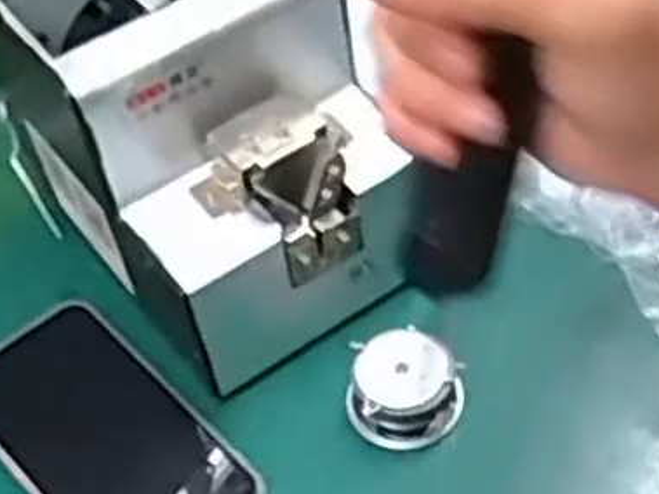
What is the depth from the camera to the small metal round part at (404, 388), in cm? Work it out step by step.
Edges: (407, 325), (407, 451)
Real span across the line of sight: about 5.5 cm
Span in the image = 451 - 325 = 126 px
Focal length: about 1170 px
Depth = focal length * real span / span in the image = 1170 * 5.5 / 126 = 51.1 cm
